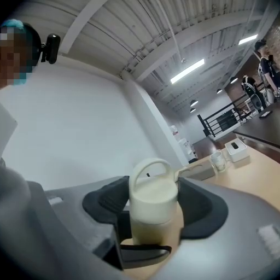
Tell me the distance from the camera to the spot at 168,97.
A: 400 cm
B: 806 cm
A
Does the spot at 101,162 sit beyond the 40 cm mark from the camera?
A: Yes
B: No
A
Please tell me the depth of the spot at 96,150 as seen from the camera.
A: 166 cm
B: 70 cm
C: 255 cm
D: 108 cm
B
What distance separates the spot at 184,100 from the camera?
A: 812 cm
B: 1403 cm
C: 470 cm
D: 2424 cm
C
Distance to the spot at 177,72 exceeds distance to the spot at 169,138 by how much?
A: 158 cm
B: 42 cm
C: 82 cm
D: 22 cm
C
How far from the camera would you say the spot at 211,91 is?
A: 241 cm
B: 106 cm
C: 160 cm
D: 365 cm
D
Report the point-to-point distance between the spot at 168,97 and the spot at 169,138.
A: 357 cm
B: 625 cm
A
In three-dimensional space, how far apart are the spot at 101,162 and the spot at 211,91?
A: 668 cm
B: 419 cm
A
